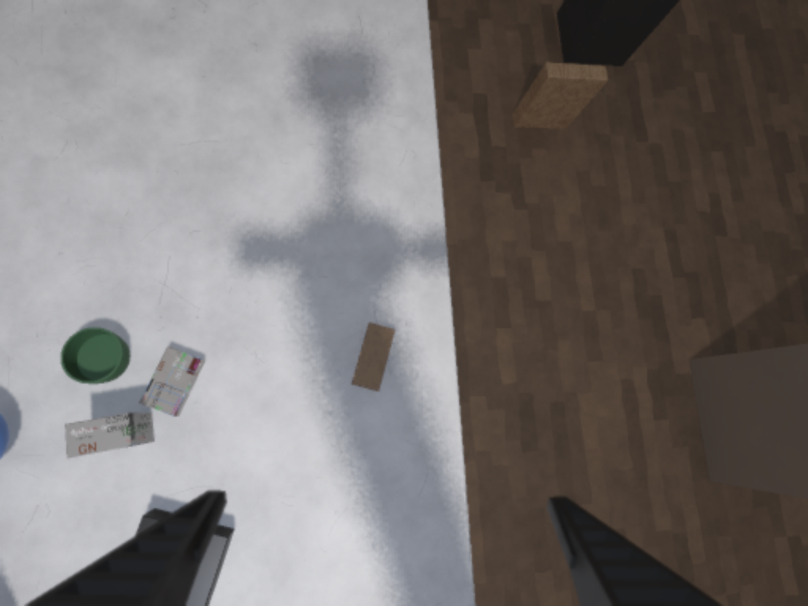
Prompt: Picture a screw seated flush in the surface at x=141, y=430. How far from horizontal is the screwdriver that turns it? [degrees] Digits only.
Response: 0

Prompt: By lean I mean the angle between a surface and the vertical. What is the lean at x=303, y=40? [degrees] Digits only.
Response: 90

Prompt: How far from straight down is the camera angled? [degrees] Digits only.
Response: 15

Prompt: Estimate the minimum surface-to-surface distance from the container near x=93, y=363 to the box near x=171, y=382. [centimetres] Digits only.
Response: 3

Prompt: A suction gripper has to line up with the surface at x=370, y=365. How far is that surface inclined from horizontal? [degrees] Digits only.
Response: 0

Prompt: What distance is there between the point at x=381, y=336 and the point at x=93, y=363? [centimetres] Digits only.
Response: 27

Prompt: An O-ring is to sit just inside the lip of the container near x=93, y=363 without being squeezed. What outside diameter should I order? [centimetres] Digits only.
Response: 5

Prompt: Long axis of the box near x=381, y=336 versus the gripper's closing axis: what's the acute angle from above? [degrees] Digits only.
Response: 77

